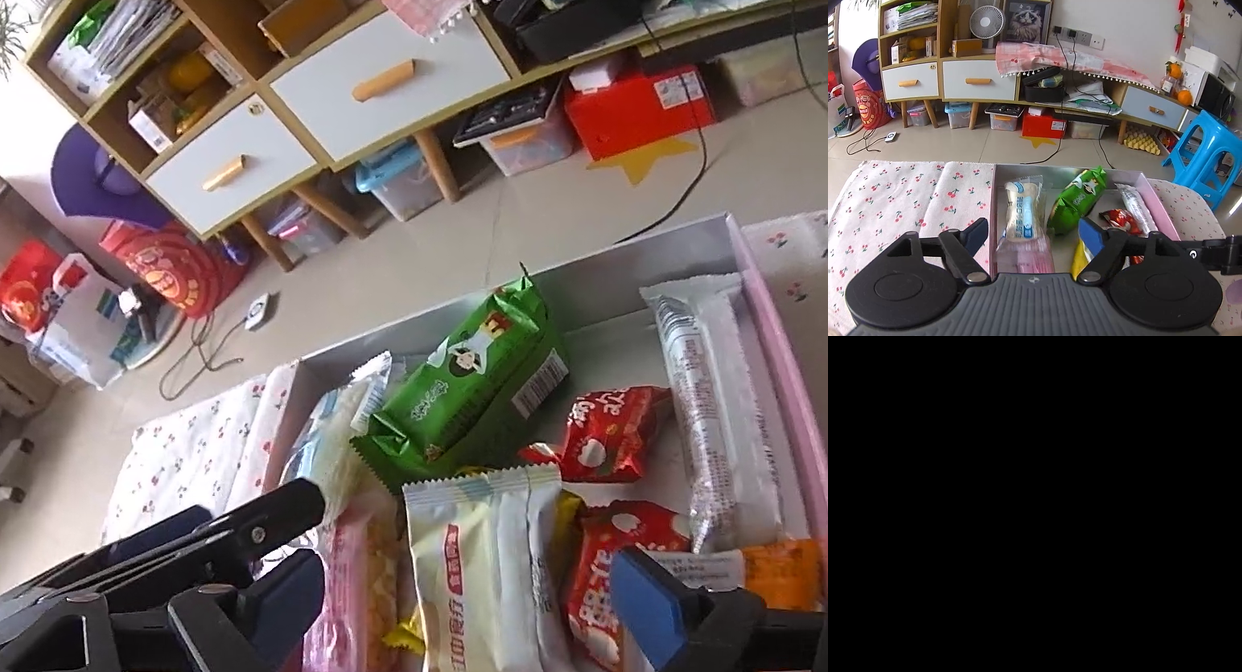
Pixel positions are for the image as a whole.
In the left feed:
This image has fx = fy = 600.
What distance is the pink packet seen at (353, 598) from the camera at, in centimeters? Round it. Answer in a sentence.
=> The pink packet seen at (353, 598) lies at roughly 24cm from the camera.
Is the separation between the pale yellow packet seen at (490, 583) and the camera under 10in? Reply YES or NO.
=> YES
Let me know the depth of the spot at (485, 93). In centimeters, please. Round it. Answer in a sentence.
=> In this image, the depth of the spot at (485, 93) is roughly 91cm.
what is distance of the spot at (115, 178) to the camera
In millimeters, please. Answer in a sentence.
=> The spot at (115, 178) is at a depth of 1212mm.
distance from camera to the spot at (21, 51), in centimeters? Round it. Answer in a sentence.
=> Along the camera's viewing axis, the spot at (21, 51) is 104cm out.
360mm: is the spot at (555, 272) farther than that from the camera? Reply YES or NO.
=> NO
